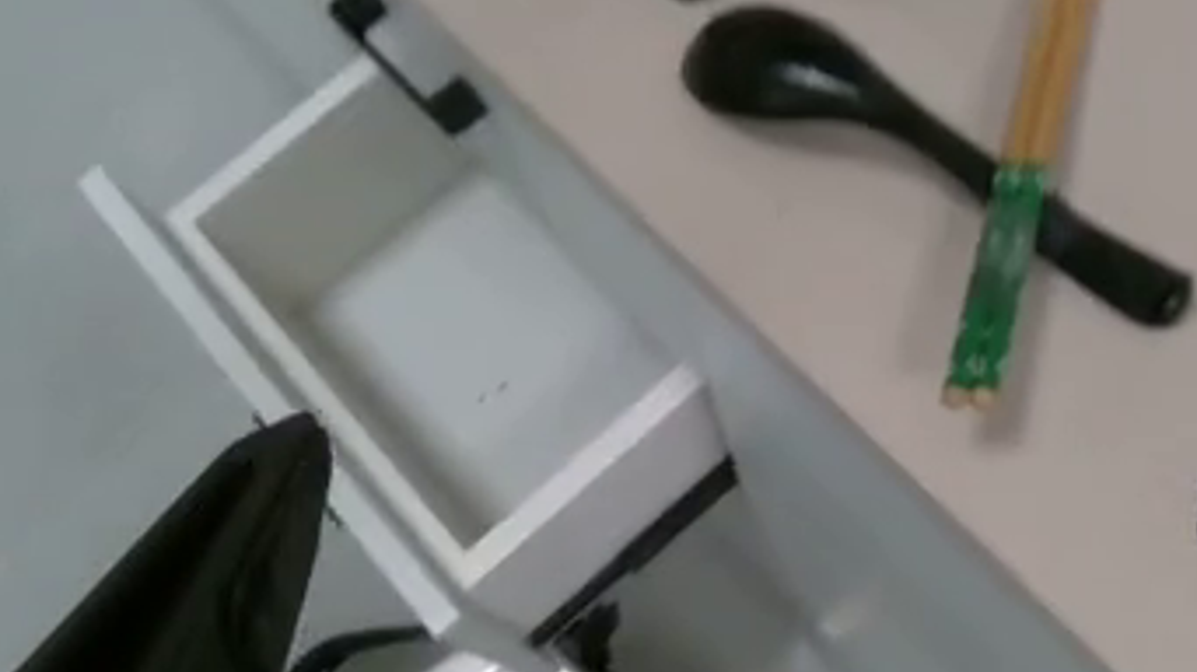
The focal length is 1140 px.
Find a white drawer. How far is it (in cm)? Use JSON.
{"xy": [376, 288], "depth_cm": 81.9}
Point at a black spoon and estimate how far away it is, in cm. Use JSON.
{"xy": [775, 71], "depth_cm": 32.2}
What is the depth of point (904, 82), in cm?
34.1
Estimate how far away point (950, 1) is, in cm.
34.8
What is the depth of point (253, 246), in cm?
75.2
